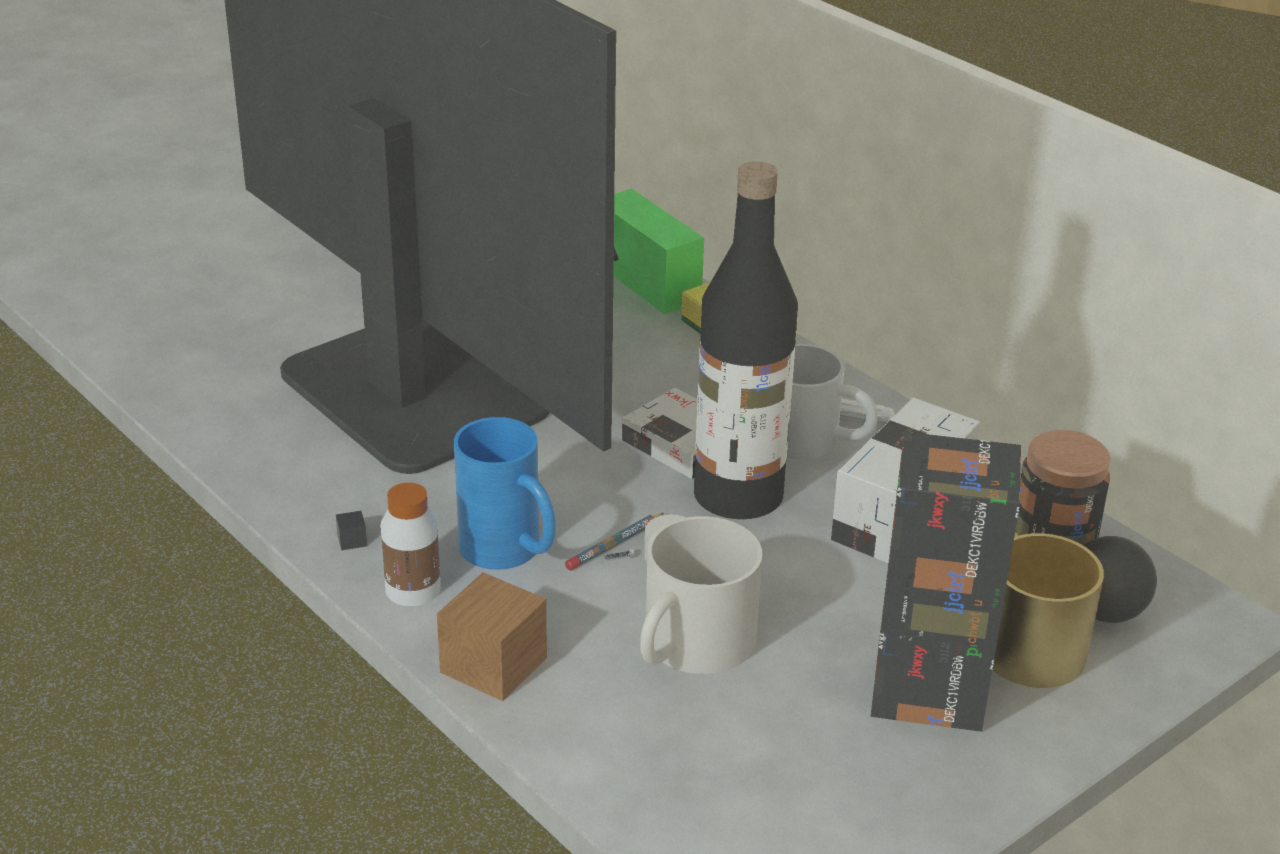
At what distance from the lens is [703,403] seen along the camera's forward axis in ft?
4.928

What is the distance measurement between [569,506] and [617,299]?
0.343 meters

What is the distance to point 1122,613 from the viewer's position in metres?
1.409

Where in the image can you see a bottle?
(410, 546)

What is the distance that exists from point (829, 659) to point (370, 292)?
525mm

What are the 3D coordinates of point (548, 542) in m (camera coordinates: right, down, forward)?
(-0.071, 0.089, 1.442)

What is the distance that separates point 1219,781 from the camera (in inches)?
80.99

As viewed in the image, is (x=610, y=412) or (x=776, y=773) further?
(x=610, y=412)

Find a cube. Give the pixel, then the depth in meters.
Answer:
(351, 530), 1.490 meters

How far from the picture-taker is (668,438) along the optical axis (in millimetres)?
1592

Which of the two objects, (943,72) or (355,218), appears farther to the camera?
(943,72)

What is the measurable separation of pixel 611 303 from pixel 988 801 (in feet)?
1.473

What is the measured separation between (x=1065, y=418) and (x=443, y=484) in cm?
78.8

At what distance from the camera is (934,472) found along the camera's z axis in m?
1.248

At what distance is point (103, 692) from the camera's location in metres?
2.585

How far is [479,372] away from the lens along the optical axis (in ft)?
5.583

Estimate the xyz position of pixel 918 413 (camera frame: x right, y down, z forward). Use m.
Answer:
(0.232, -0.011, 1.549)

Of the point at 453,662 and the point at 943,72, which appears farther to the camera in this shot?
the point at 943,72

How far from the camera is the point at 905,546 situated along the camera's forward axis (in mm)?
1258
